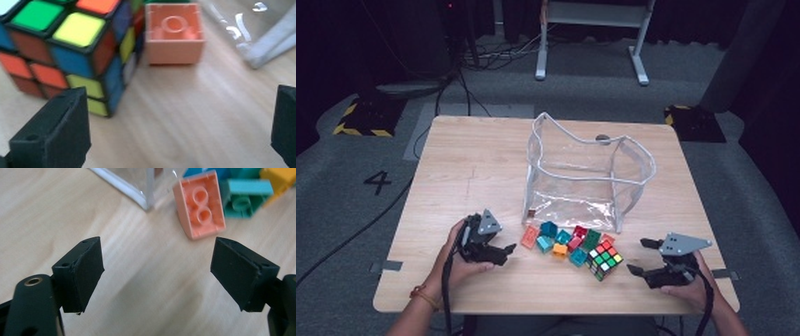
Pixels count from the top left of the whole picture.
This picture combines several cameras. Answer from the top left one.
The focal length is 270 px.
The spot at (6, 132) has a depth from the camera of 144 millimetres.
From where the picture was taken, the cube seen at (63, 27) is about 107 millimetres away.
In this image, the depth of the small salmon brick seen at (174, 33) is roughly 154 millimetres.
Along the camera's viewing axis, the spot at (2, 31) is 112 millimetres out.
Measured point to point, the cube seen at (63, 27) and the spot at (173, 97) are 74 millimetres apart.
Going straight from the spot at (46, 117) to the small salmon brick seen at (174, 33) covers 98 millimetres.
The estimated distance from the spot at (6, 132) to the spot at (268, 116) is 141 millimetres.
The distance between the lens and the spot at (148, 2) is 166 millimetres.
